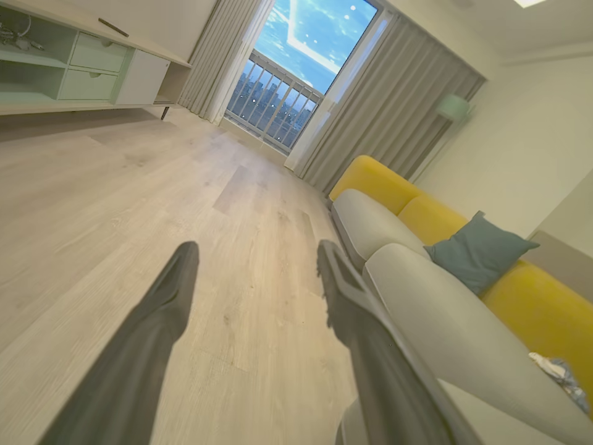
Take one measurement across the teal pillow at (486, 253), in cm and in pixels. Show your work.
True size ≈ 36.5 cm
Edges: (464, 226), (503, 273)
Size in the image = √((503 - 464)² + (273 - 226)²) = 61 px
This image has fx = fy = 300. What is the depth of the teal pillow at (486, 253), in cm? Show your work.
Distance from the camera = focal length · true size / size in the image = 300 · 36.5 / 61 = 179.5 cm
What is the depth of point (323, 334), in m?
1.18
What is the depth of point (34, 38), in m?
1.07
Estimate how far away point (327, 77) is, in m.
3.67
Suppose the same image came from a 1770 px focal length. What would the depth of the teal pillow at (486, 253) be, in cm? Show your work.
Distance from the camera = focal length · true size / size in the image = 1770 · 36.5 / 61 = 1059.1 cm
